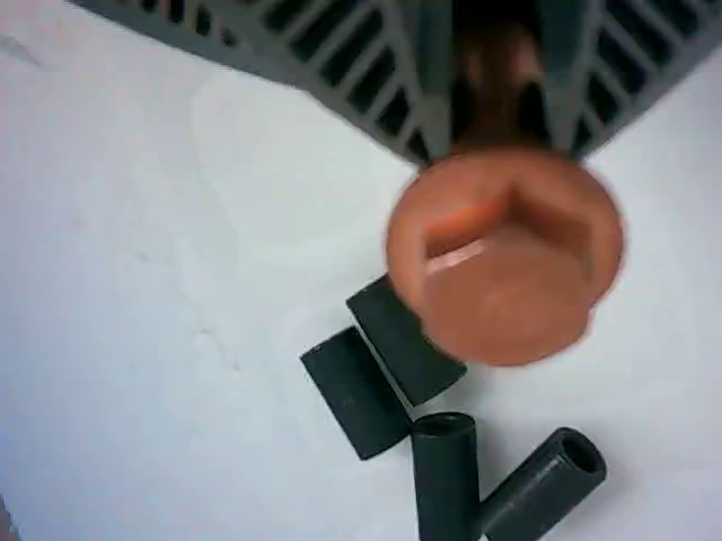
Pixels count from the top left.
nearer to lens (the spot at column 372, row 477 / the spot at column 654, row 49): The spot at column 654, row 49.
